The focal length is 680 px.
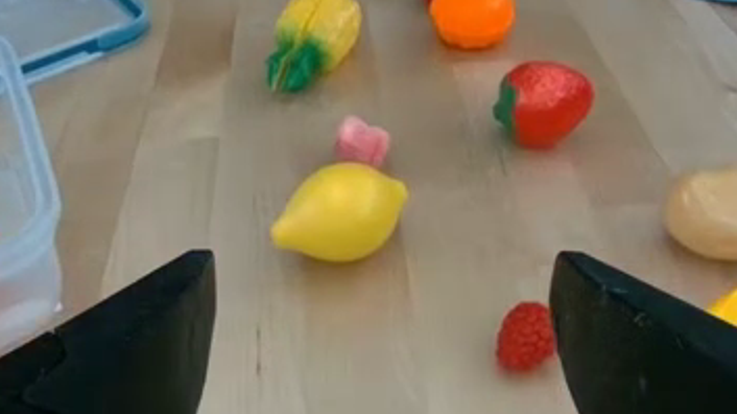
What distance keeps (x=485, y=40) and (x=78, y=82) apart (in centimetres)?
26.0

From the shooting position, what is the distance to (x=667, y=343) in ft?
0.254

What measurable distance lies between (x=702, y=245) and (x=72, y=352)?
0.291 m

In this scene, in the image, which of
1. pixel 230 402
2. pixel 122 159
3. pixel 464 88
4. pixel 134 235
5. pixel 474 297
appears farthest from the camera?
pixel 464 88

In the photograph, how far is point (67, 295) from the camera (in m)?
0.300

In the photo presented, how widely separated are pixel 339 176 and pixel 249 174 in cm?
7.8

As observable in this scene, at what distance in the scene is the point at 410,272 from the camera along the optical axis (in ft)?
1.019

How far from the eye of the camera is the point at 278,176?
0.355 meters

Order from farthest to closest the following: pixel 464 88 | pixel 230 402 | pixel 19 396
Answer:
pixel 464 88
pixel 230 402
pixel 19 396

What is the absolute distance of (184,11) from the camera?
0.477 metres

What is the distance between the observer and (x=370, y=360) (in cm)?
27.9

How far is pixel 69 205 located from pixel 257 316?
12.5 centimetres

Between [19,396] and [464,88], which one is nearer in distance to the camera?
[19,396]

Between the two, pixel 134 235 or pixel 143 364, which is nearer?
pixel 143 364

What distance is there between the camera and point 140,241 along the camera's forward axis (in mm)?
324

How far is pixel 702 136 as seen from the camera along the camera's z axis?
0.375 meters

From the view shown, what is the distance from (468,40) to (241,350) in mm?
247

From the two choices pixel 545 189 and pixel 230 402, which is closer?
pixel 230 402

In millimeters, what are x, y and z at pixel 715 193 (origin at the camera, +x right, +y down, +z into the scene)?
(147, -6, 297)

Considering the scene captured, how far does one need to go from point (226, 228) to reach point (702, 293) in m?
0.217

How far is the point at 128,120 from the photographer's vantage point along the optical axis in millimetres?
390

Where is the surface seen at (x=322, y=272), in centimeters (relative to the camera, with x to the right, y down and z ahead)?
(-2.1, 3.0, 31.0)

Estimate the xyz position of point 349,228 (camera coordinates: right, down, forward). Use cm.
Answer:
(-0.9, 0.9, 29.1)
